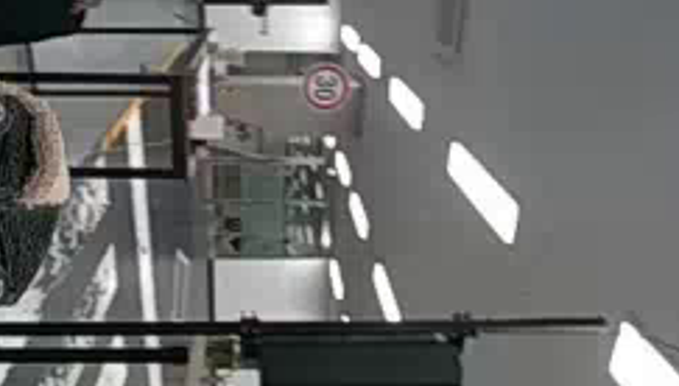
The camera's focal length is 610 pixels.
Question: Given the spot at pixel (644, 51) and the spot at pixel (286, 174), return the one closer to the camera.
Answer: The spot at pixel (644, 51)

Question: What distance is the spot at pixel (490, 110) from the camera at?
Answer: 4.42 metres

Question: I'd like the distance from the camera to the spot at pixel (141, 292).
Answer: 5.63 metres

